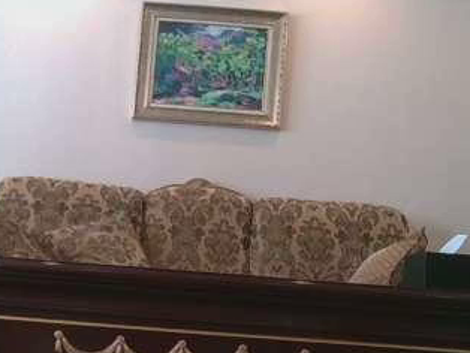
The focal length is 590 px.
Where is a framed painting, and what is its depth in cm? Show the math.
Pixel: (210, 60)
Opposite edges: (139, 60), (284, 71)
Span in the image = sqrt((284 - 139)**2 + (71 - 60)**2) = 145 px
Real span ~ 79.6 cm
Distance = focal length * real span / span in the image = 590 * 79.6 / 145 = 323.9 cm
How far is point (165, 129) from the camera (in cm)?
321.8
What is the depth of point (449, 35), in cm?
321.3
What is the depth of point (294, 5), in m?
3.237
